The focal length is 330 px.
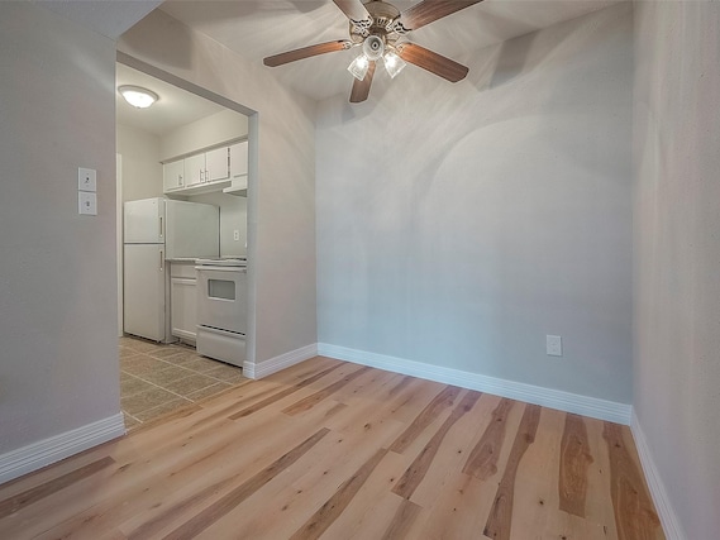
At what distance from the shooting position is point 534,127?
6.69 ft

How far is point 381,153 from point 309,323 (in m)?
1.59

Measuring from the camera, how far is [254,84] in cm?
242

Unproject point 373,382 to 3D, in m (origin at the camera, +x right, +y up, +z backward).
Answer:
(0.10, -0.83, -2.42)

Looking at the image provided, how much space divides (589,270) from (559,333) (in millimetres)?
410

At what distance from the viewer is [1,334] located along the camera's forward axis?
1.32 metres

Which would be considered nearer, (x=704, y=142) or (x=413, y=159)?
(x=704, y=142)

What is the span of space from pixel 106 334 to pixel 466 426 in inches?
77.3

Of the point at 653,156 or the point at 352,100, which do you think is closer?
the point at 653,156

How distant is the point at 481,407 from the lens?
6.67 feet

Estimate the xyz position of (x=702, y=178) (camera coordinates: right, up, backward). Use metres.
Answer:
(0.94, 0.25, -0.92)

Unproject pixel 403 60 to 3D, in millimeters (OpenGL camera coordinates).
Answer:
(249, 1225, -1913)

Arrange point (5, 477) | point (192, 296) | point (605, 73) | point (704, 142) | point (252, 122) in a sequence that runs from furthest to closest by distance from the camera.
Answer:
1. point (192, 296)
2. point (252, 122)
3. point (605, 73)
4. point (5, 477)
5. point (704, 142)

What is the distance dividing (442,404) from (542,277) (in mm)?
1008

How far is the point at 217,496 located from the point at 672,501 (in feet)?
5.26

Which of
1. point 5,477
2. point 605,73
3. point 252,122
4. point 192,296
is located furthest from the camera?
point 192,296

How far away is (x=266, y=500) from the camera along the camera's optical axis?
126 cm

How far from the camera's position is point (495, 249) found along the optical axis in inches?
86.2

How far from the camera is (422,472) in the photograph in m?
1.44

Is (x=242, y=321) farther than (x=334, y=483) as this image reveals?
Yes

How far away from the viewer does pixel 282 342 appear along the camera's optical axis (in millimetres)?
2699

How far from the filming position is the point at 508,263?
215cm

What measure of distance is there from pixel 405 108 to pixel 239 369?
8.15 feet
